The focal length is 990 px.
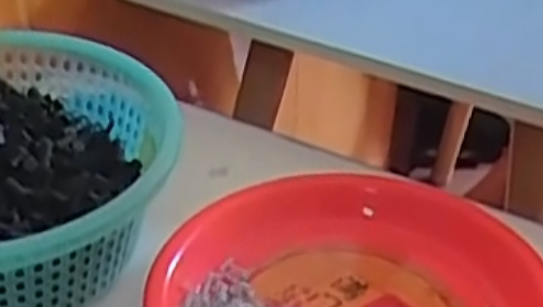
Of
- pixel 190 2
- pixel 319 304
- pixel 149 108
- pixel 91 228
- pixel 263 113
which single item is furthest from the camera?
pixel 263 113

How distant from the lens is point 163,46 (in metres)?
0.901

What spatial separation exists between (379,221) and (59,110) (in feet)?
0.793

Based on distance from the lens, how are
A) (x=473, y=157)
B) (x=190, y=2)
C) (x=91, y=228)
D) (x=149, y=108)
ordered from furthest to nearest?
(x=473, y=157), (x=190, y=2), (x=149, y=108), (x=91, y=228)

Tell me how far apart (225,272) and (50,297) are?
118 millimetres

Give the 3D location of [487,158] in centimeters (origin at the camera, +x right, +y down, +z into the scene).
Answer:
(51.2, 1.3, 239.5)

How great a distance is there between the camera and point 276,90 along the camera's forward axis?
3.080ft

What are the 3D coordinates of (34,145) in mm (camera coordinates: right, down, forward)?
(-153, -6, 629)

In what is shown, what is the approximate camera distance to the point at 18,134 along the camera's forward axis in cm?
63.9

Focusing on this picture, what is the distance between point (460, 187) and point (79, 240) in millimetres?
2031

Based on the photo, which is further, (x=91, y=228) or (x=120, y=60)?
(x=120, y=60)

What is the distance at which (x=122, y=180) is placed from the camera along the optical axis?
62.8 centimetres

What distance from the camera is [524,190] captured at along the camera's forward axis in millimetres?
1105

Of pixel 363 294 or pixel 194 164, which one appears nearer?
pixel 363 294

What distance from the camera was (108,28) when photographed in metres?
0.911

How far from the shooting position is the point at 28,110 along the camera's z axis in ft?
2.247

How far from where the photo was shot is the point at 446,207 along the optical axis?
656 mm

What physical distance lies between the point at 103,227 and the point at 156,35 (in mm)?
384

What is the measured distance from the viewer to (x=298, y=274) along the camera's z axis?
0.620 meters

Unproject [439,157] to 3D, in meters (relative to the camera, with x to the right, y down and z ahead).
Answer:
(0.390, 0.009, 2.344)

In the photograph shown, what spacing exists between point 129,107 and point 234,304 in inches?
6.74

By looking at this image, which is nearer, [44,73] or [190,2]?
[44,73]

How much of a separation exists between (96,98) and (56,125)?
0.144 ft
